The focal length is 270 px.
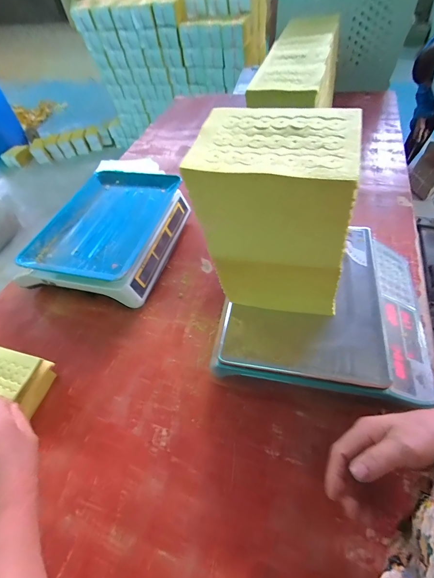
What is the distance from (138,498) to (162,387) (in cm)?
15.5

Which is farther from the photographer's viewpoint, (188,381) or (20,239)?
(20,239)

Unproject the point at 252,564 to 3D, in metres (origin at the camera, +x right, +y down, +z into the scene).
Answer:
(0.044, 0.342, 0.324)

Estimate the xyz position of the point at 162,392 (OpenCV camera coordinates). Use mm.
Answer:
(-92, 179, 464)

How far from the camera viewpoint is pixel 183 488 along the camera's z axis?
1.241 feet

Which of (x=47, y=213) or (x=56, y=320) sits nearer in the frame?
(x=56, y=320)

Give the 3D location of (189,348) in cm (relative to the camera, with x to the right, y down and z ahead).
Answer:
(-5.0, 11.2, 50.6)

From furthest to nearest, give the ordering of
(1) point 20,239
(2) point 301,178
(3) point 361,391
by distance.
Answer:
(1) point 20,239 > (3) point 361,391 > (2) point 301,178

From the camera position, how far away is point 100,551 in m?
0.35

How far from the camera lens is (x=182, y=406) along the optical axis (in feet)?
1.46

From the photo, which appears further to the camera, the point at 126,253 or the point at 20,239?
the point at 20,239

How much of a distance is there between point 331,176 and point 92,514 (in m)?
0.51

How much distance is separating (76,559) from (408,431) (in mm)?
438

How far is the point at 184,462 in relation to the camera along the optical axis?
1.302 ft

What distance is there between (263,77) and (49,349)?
745 millimetres

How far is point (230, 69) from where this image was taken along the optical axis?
191.0 centimetres

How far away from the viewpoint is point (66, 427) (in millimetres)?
445

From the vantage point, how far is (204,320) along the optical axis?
21.17 inches

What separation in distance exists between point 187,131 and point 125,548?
116.0 centimetres

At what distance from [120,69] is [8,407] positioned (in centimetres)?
256.0

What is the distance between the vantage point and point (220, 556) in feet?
1.09

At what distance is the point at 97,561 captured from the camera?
0.34m

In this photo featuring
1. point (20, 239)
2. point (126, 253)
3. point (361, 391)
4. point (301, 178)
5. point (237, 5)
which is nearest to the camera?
point (301, 178)
